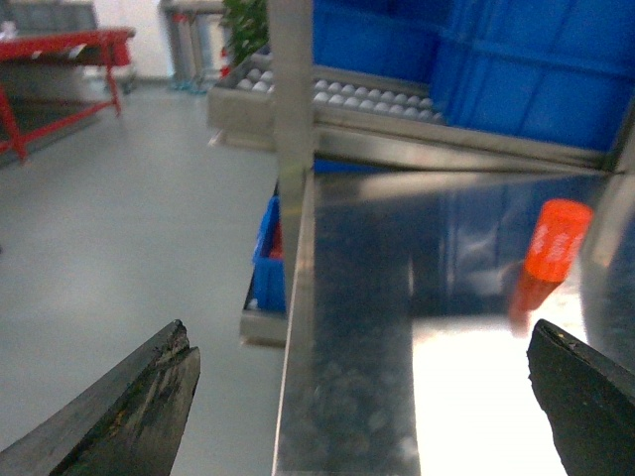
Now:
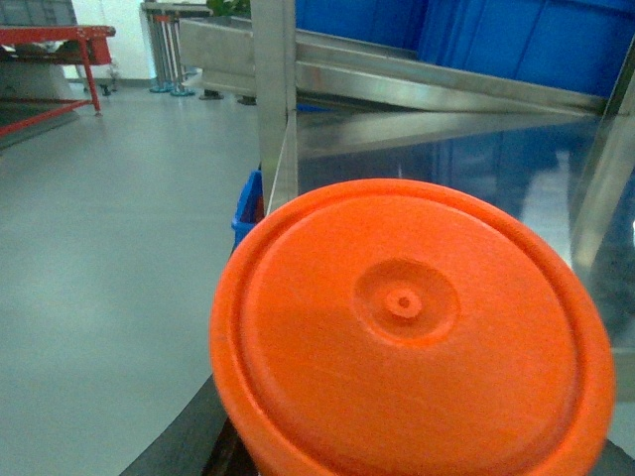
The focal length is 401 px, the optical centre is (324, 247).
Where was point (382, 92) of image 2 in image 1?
[393, 153]
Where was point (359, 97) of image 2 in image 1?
[372, 157]
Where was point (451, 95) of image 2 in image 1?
[458, 154]
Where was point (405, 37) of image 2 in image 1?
[418, 71]
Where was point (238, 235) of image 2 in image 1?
[257, 270]
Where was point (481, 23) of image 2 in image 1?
[487, 84]
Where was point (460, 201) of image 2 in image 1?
moved
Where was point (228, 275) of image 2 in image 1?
moved
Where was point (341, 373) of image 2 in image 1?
out of view
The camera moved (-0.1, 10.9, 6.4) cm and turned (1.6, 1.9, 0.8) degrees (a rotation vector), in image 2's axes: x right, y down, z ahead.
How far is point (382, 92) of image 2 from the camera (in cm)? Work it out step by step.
Match in image 1: (393, 153)
Lens distortion: small
Corrected for the turn = (393, 153) rotated by (-1.6, -1.9, -0.8) degrees = (378, 164)
Disparity in y = 164 − 92 = 72 px
Pixels from centre = 164 − 247 = -83 px
Depth = (focal length × move down − pixels from centre × move ahead) ÷ disparity = (401 × 10.9 − (-83) × 6.4) ÷ 72 = (4370.9 − (-531.2)) ÷ 72 = 4902.1 ÷ 72 = 68.1 cm
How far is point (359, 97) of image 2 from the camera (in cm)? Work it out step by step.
Match in image 1: (372, 157)
Lens distortion: small
Corrected for the turn = (372, 157) rotated by (-1.6, -1.9, -0.8) degrees = (357, 168)
Disparity in y = 168 − 97 = 71 px
Pixels from centre = 168 − 247 = -79 px
Depth = (focal length × move down − pixels from centre × move ahead) ÷ disparity = (401 × 10.9 − (-79) × 6.4) ÷ 71 = (4370.9 − (-505.6)) ÷ 71 = 4876.5 ÷ 71 = 68.7 cm
